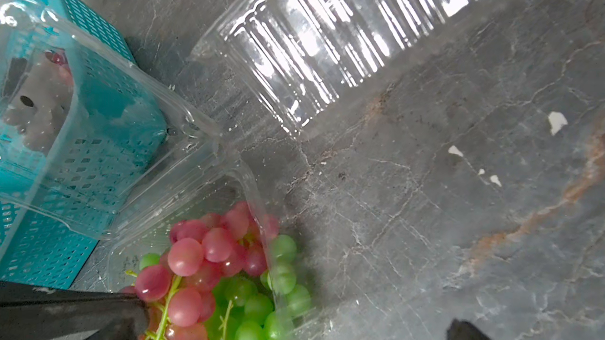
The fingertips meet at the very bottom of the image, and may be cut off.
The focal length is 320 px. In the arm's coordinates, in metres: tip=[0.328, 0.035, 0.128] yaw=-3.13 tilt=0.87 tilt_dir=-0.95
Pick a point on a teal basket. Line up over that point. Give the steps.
Teal basket: pixel (107, 144)
Going straight down, the gripper lands at: (410, 281)
Offset right in the image ≈ -0.248 m
Offset up in the image ≈ 0.098 m
Image right, in the arm's axes = (cos(yaw), sin(yaw)) = (cos(-3.13), sin(-3.13)) = (-1.000, -0.012)
Image up, in the arm's axes = (-sin(yaw), cos(yaw)) = (0.012, -1.000)
Move = offset right · image right + offset up · image up = -0.248 · (-1.000, -0.012) + 0.098 · (0.012, -1.000) = (0.249, -0.095) m
New position = tip + move = (0.328, 0.035) + (0.249, -0.095) = (0.577, -0.060) m
Distance to move = √(0.249² + (-0.095)²) = 0.267 m
Lined up to begin with (within 0.02 m)? 0.267 ≥ 0.02, so no
